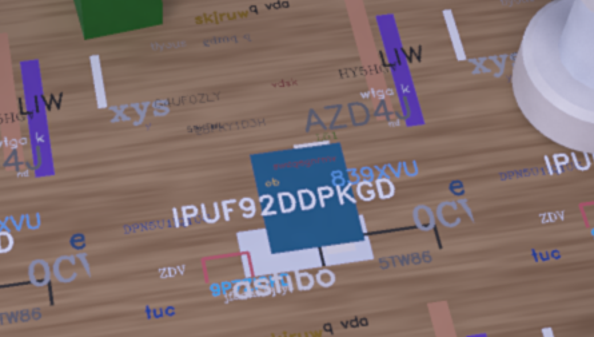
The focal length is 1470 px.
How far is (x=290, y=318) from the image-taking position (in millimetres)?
728

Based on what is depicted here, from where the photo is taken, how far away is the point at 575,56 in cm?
76.3

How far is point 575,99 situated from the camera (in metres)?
0.766

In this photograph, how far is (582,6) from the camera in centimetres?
73.9
